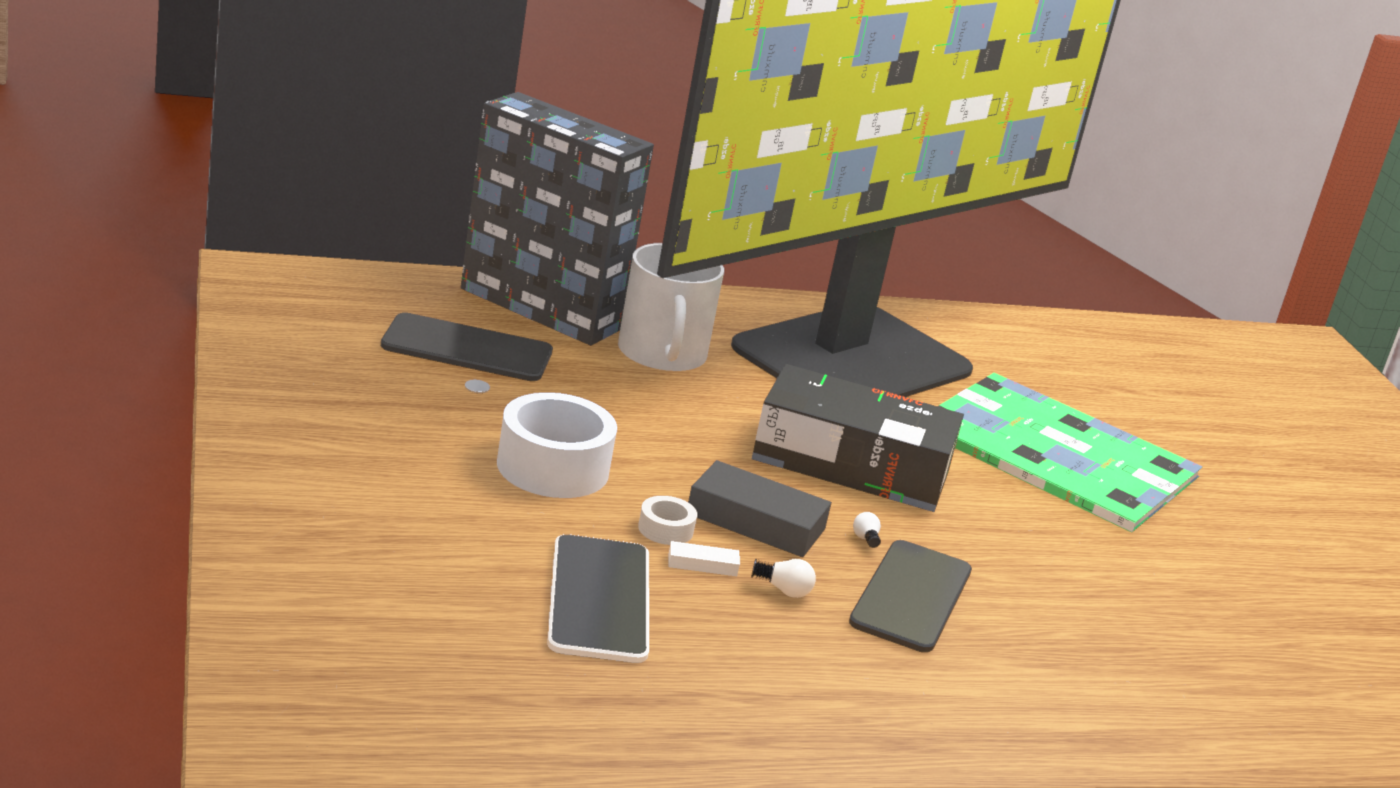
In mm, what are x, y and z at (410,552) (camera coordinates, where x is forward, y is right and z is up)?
(1540, -231, -126)

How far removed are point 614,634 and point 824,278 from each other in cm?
285.0

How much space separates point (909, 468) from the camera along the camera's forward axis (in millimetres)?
1731

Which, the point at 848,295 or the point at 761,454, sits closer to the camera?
the point at 761,454

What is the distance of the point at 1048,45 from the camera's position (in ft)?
6.469

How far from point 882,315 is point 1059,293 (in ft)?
7.983

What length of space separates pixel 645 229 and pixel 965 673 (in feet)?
9.495

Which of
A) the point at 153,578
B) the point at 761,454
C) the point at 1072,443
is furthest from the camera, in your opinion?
the point at 153,578

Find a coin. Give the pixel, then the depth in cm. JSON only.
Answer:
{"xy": [477, 386], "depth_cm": 179.9}

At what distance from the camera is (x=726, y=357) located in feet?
6.394

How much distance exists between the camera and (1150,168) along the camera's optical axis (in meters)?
4.573

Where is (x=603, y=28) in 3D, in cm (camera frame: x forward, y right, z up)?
(559.8, -27.9, 105.8)

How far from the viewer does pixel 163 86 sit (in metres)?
4.543

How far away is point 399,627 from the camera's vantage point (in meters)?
1.449

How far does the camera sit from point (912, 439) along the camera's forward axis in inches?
67.94

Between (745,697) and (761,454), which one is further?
(761,454)

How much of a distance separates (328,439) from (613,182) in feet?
1.241

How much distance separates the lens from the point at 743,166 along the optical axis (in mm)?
1730
